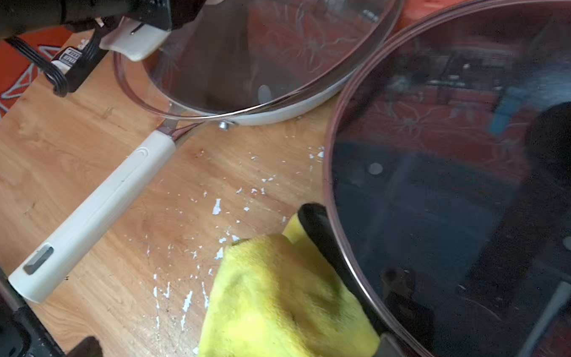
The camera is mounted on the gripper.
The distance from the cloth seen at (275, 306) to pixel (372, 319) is 6.9 centimeters.
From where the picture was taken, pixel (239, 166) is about 35.7 centimeters away.
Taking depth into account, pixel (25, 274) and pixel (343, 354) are 24.7 centimeters apart.
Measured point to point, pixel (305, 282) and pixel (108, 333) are 24.2 centimeters apart.
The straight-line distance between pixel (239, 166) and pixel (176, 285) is 15.3 centimeters.
